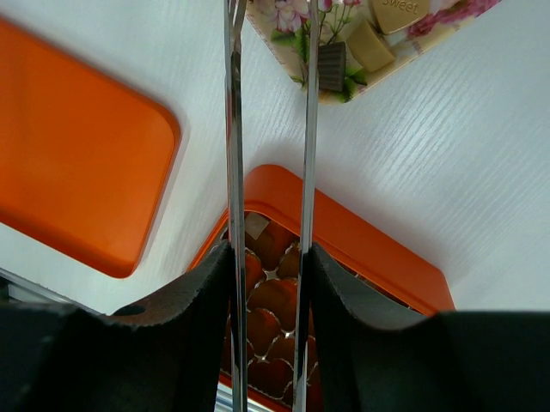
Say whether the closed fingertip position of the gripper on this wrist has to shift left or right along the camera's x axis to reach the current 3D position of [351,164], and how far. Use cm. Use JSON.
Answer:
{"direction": "right", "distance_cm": 5.4}

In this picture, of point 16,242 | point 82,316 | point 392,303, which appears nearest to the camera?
point 82,316

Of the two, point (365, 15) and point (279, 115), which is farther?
point (279, 115)

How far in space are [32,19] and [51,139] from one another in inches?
3.40

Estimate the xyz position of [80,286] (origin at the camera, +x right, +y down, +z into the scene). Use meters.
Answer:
(-0.212, 0.087, 0.361)

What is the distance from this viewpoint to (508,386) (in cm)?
3.0

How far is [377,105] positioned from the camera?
20.6cm

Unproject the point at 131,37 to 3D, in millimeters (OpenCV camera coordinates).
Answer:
(-93, -108, 214)

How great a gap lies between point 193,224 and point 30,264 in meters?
0.214

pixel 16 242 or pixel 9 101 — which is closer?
pixel 9 101

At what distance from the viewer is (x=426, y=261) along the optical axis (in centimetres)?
25.8

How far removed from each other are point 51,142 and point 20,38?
0.076m

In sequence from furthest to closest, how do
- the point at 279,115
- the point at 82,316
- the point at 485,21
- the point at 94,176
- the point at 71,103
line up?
the point at 94,176 → the point at 71,103 → the point at 279,115 → the point at 485,21 → the point at 82,316

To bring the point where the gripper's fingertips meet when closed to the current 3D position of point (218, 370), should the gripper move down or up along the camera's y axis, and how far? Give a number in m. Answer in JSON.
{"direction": "down", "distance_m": 0.031}

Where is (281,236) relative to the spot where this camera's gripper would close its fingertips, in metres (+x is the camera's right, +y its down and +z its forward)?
(0.006, 0.003, 0.077)

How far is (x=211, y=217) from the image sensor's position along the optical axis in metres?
0.278

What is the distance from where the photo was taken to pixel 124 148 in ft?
0.847

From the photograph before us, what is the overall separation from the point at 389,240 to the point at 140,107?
0.205 meters

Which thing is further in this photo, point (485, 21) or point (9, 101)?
point (9, 101)

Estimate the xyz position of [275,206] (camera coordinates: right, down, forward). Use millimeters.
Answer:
(-1, 0, 200)

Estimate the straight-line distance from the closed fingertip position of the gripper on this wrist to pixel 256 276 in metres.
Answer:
0.101

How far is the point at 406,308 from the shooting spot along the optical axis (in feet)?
0.237

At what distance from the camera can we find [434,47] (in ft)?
0.606

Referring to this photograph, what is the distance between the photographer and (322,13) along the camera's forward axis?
184 mm

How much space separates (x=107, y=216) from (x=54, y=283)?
0.458 ft

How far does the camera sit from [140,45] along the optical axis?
215 millimetres

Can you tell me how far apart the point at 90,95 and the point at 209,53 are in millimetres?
98
